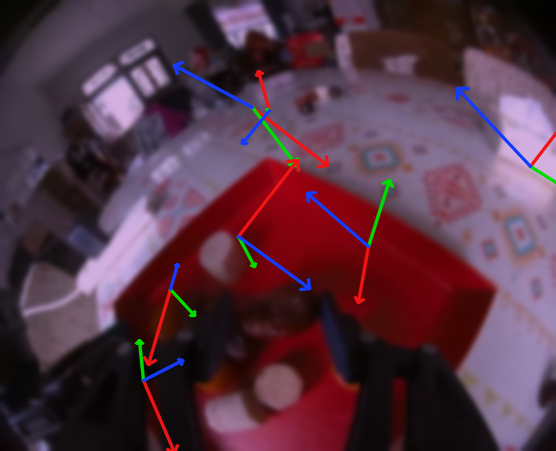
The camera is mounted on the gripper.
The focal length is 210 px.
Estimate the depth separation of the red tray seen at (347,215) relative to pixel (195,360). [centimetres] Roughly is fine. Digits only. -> 10
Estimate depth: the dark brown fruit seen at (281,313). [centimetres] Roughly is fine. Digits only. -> 11
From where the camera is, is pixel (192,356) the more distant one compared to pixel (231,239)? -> no
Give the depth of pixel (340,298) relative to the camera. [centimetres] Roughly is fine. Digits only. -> 14
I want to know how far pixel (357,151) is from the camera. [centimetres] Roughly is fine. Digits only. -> 23
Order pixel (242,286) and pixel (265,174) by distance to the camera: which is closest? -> pixel (242,286)
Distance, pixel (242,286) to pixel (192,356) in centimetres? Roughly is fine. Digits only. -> 11
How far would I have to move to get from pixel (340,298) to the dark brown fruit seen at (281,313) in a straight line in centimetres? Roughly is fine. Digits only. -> 5
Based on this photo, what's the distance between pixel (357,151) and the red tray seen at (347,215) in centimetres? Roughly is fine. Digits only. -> 11
